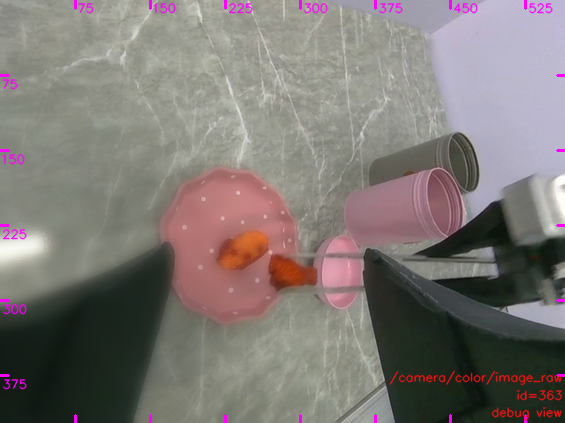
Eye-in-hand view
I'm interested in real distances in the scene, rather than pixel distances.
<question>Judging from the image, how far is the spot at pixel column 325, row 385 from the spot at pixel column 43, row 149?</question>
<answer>0.475 m</answer>
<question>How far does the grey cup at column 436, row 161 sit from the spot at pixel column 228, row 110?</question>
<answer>0.330 m</answer>
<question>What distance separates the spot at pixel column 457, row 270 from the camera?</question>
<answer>0.792 m</answer>
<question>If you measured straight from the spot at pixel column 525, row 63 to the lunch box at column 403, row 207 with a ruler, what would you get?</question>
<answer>0.580 m</answer>
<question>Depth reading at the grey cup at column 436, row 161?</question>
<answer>0.544 m</answer>
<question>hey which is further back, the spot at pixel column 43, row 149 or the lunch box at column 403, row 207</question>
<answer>the lunch box at column 403, row 207</answer>
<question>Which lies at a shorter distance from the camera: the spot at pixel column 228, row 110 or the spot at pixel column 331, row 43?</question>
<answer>the spot at pixel column 228, row 110</answer>
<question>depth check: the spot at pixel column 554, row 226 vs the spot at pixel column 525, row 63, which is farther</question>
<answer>the spot at pixel column 525, row 63</answer>
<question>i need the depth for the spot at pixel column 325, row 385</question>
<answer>0.513 m</answer>
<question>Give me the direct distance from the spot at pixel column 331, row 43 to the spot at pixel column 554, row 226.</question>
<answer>0.562 m</answer>
